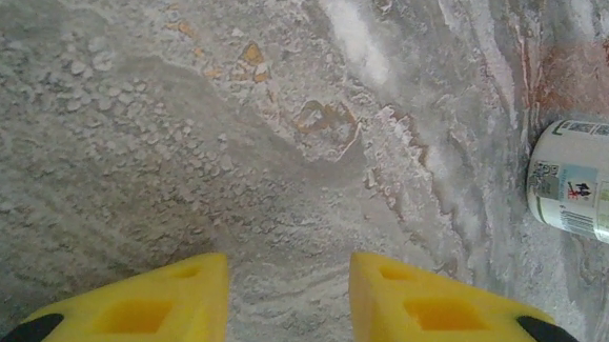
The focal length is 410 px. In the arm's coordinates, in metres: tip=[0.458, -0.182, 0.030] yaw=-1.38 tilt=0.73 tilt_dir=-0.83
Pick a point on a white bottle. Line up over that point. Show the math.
White bottle: pixel (570, 173)
Spot straight below the gripper: (260, 259)
Error right in the image ~ 0.141 m
Error up in the image ~ 0.005 m
Image right, in the arm's axes = (cos(yaw), sin(yaw)) = (cos(-1.38), sin(-1.38)) = (0.190, -0.982)
Image up, in the arm's axes = (-sin(yaw), cos(yaw)) = (0.982, 0.190)
Move = error right * image right + error up * image up = 0.141 * (0.190, -0.982) + 0.005 * (0.982, 0.190) = (0.032, -0.138) m
Target = tip + move = (0.458, -0.182) + (0.032, -0.138) = (0.490, -0.320) m
Length of the move = sqrt(0.032**2 + (-0.138)**2) = 0.142 m
Already lined up (within 0.02 m)? 0.142 >= 0.02, so no
